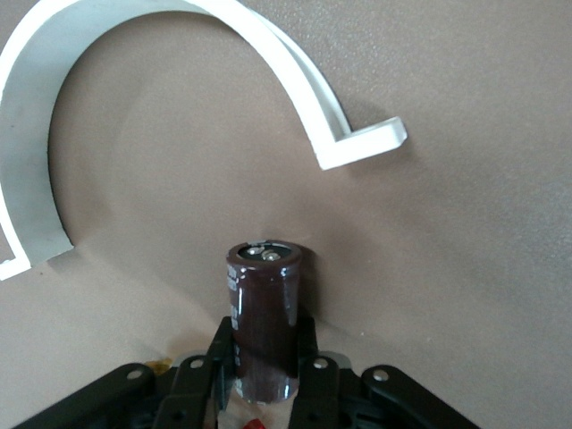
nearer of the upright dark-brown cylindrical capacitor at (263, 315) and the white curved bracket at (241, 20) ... white curved bracket
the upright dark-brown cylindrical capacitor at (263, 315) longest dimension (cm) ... 6
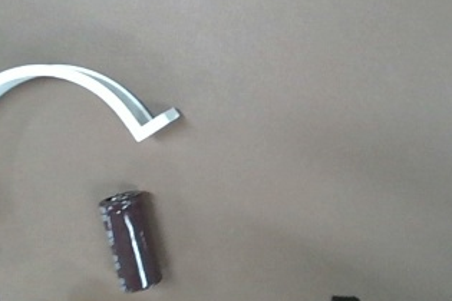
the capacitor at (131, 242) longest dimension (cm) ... 6
